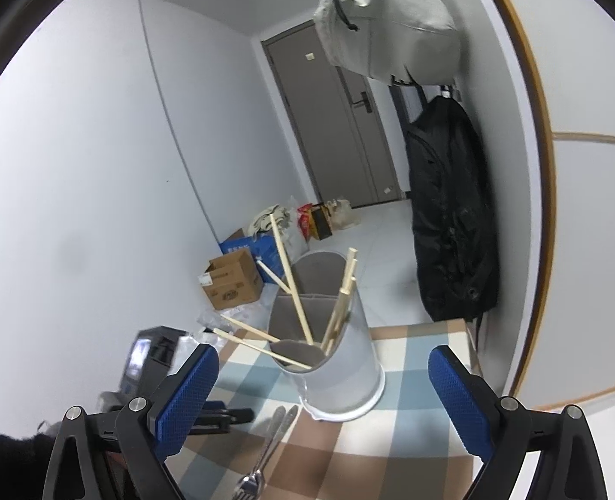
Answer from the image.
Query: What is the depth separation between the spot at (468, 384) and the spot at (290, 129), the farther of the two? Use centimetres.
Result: 239
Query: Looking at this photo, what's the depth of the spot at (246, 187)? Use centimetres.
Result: 185
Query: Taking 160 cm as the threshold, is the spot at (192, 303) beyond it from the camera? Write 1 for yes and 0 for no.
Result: 0
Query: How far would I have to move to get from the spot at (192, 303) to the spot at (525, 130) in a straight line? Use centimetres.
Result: 141
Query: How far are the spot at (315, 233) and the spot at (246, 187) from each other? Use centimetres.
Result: 65
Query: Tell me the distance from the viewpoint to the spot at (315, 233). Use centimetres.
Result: 210
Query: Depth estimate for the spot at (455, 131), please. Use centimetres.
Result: 35
